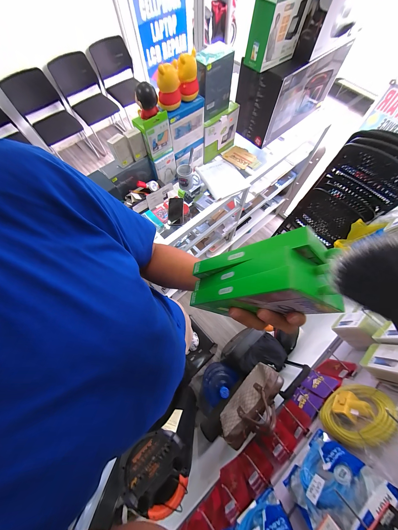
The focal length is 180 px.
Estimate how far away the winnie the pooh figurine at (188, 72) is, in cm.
68.6
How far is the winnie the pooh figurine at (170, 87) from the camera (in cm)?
65.3
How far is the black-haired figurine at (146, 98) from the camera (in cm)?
63.8
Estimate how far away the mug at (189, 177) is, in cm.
94.9
